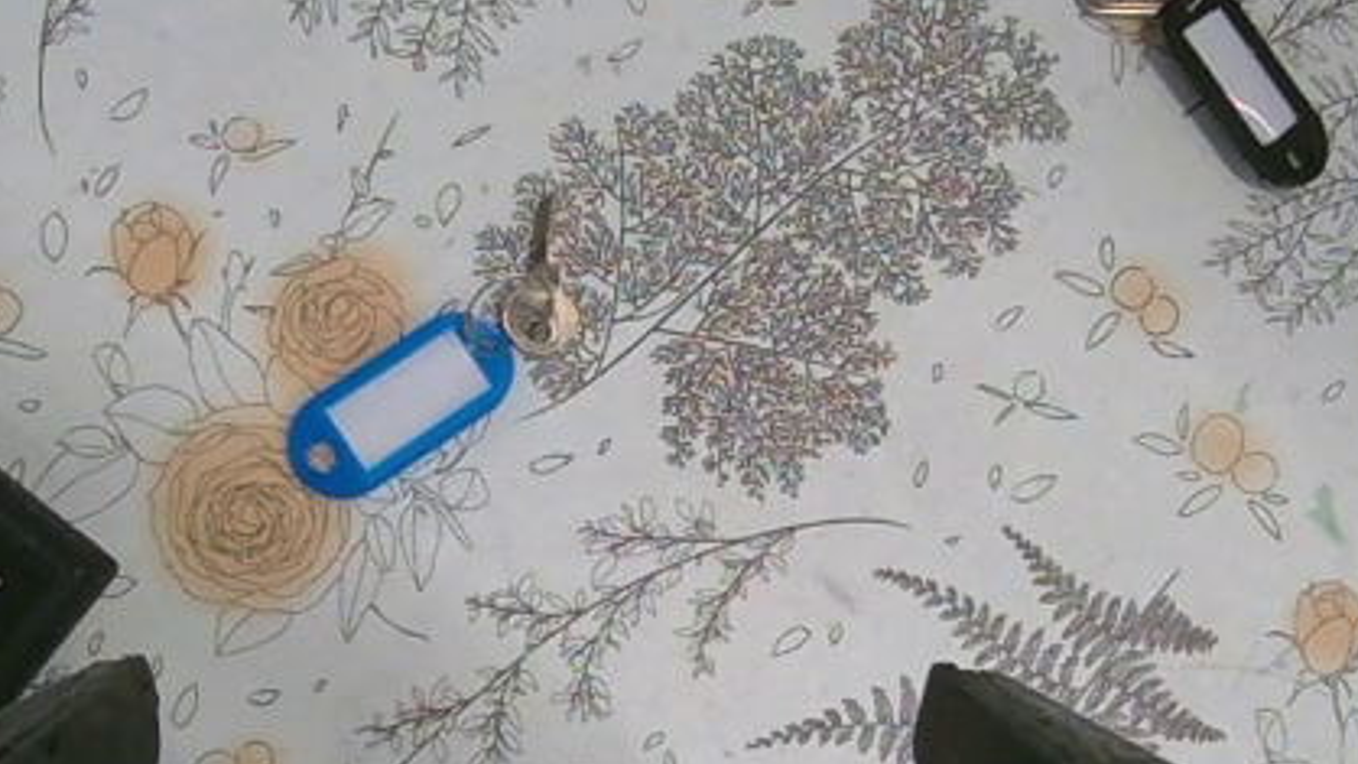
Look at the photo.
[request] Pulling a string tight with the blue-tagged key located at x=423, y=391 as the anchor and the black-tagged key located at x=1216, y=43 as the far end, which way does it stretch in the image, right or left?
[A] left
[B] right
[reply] B
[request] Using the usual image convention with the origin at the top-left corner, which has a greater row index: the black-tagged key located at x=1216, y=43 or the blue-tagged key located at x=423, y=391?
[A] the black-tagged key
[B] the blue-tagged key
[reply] B
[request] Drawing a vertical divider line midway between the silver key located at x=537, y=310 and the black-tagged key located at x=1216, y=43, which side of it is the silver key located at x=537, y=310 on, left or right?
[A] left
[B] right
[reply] A
